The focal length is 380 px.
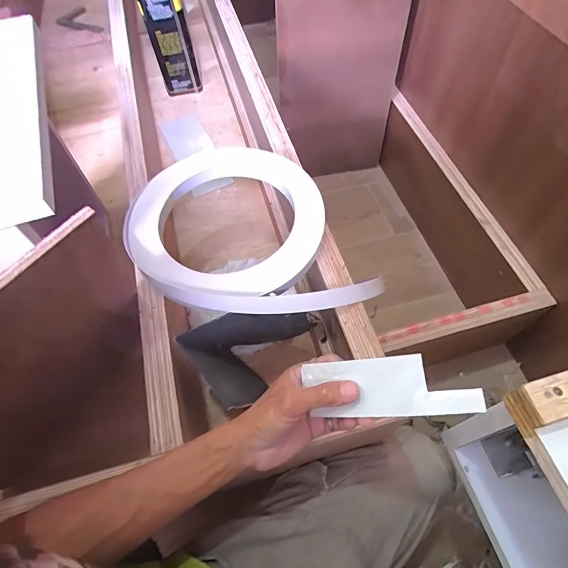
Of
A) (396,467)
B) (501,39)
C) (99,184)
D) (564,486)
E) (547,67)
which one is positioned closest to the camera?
(564,486)

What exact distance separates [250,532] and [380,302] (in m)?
0.616

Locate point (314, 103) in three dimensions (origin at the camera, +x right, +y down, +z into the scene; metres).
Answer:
(0.080, -0.476, 0.999)

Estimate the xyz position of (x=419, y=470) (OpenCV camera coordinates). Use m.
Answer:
(0.178, 0.246, 0.500)

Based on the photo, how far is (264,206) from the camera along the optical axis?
0.736 metres

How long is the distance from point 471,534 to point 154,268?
71.1 cm

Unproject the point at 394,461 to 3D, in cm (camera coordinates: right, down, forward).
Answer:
(14.9, 23.8, 51.1)

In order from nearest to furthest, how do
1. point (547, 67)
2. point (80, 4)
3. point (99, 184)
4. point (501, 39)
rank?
point (547, 67) < point (501, 39) < point (99, 184) < point (80, 4)

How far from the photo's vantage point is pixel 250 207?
743mm

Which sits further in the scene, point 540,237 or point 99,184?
point 99,184

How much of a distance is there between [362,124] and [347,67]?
15.7cm

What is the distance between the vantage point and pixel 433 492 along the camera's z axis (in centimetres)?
50.2

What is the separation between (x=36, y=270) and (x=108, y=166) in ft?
2.098

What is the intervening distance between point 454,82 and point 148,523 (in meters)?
0.972

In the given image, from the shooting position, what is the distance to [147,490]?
33.9 centimetres

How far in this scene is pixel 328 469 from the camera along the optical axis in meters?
0.503

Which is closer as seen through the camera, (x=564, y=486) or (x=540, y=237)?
(x=564, y=486)

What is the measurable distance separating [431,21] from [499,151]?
34.1 centimetres

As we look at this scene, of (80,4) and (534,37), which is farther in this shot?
(80,4)

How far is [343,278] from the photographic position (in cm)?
49.6

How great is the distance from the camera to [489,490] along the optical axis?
44.5 cm

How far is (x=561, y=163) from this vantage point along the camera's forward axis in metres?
0.636

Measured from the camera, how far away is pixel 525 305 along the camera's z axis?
27.38 inches
